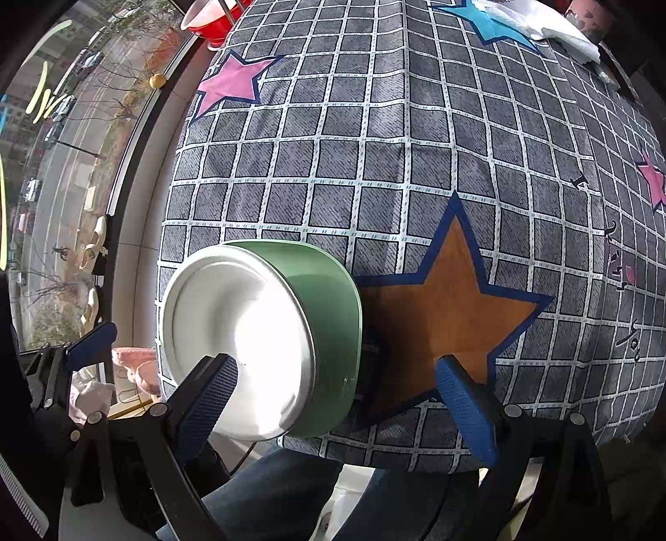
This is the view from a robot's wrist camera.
Q1. distance from camera to point [183, 166] in metres? No need to be exact. Just the number.
A1. 0.26

Q2. Of the two, point [428, 202] and point [261, 102], which one is farther back?
A2. point [261, 102]

Q3. What's the z-distance of point [252, 210] from the camera in metres? No need to be exact. Just the number.
A3. 0.23

Q4. Is point [346, 241] nearer than 0.1 meters to the camera or not?
A4. No.

Q5. Is point [325, 104] less than 0.5 meters from the camera?
A5. Yes.

Q6. i need the depth for point [331, 217]
Report lengths in metres. No need to be exact. Just the number.
A6. 0.22

Q7. Tell me how far it is between point [346, 241] and point [428, 202]. Report lengths in metres. No need to be exact. Just the number.
A7. 0.08

